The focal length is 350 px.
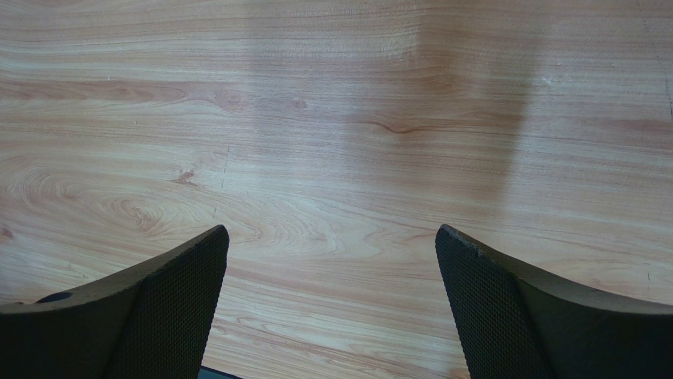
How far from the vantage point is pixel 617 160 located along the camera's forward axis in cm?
16.7

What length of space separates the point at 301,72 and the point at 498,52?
0.103 meters

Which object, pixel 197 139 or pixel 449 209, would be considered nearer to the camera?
pixel 449 209

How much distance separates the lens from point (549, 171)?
0.585 ft

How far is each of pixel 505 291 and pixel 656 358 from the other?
37 mm

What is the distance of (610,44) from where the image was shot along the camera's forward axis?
0.151 m

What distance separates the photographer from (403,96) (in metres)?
0.187

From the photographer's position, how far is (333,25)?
0.184m

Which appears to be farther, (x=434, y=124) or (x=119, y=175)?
(x=119, y=175)

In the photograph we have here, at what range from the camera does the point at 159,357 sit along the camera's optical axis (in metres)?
0.090

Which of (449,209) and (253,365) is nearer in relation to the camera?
(449,209)

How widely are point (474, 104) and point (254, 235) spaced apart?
17.1 cm

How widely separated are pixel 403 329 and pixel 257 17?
0.734 feet

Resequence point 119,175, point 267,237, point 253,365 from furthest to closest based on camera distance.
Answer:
point 253,365 → point 119,175 → point 267,237

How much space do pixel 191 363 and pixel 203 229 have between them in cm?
17.3

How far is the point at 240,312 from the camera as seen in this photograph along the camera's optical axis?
29.5cm

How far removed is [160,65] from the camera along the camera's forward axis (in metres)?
0.226

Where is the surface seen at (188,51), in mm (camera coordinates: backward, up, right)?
(-215, 87, -93)

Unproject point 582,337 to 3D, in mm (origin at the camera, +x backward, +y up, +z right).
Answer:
(-61, -26, 43)

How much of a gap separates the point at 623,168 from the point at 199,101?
0.242 m

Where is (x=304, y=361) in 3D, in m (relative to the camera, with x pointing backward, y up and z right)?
(-0.294, -0.146, -0.027)

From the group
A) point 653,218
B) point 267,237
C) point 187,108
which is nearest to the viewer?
point 653,218

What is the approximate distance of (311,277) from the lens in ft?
0.837
